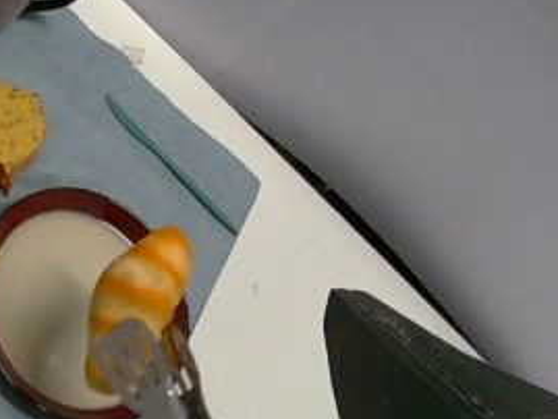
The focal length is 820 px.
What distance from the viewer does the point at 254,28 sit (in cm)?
84.8

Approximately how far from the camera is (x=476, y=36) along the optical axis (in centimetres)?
79.4

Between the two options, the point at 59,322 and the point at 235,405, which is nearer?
the point at 59,322

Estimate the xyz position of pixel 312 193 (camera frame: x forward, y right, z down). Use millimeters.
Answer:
(938, 34, -18)

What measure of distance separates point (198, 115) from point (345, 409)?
73.5 cm

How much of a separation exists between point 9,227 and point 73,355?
0.116 metres

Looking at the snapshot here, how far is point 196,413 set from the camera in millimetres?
572

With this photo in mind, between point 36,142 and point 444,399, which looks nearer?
point 444,399

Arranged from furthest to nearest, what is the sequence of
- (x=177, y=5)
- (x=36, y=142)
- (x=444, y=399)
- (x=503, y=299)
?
1. (x=503, y=299)
2. (x=177, y=5)
3. (x=36, y=142)
4. (x=444, y=399)

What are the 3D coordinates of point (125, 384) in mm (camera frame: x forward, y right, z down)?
(541, -103, 118)

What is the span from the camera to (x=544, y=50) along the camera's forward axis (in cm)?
78.6

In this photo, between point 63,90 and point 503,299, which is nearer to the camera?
point 63,90

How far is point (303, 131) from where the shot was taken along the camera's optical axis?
0.921 metres

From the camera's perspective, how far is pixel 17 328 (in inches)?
24.01

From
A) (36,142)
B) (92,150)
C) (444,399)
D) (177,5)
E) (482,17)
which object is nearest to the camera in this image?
(444,399)

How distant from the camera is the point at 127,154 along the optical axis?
2.495ft

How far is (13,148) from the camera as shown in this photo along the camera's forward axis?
24.41 inches

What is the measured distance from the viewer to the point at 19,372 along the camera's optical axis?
59.8 cm

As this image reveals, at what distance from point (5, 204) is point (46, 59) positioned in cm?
16.3

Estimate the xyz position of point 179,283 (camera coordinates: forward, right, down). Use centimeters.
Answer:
(58.8, -7.3, 5.3)

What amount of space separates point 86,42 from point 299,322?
13.92 inches

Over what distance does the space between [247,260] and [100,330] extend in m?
0.289

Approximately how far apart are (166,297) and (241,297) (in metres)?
0.235
